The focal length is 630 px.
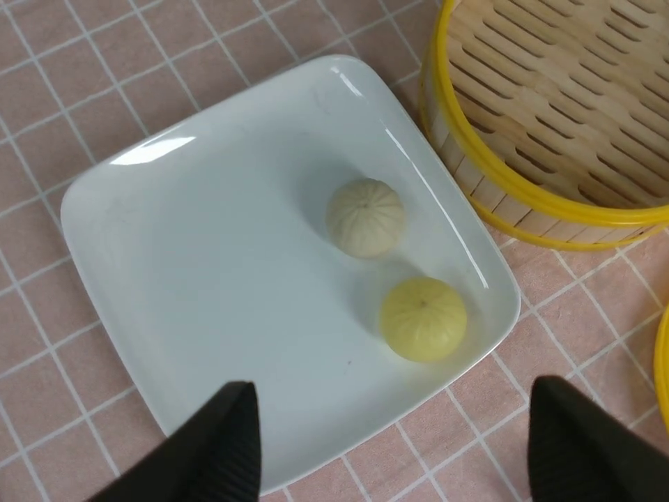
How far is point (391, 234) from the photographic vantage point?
16.07 inches

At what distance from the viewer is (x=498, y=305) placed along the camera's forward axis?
1.336 ft

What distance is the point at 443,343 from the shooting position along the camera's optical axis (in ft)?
1.255

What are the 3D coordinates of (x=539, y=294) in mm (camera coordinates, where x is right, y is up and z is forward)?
(142, -30, 430)

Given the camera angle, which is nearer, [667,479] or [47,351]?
[667,479]

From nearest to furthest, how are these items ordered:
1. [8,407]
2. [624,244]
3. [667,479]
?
1. [667,479]
2. [8,407]
3. [624,244]

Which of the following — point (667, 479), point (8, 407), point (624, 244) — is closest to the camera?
point (667, 479)

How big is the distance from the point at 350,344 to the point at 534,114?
8.16 inches

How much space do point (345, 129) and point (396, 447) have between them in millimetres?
222

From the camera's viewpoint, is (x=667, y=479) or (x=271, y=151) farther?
(x=271, y=151)

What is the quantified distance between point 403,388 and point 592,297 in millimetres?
149

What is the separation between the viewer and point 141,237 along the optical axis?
0.429 m

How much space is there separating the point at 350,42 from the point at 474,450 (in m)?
0.309

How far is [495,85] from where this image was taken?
0.449 m

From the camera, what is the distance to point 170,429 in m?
0.389

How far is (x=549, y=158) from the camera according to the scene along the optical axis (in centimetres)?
43.3

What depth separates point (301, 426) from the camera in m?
0.397

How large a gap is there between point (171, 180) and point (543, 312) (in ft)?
0.887

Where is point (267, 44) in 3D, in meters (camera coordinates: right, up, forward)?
(-0.050, 0.155, 0.483)

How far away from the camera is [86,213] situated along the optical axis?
0.423 meters

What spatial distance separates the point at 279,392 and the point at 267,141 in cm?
17.5

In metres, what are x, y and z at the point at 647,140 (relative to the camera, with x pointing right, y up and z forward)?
(0.220, 0.078, 0.438)

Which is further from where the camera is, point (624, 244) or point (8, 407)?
point (624, 244)
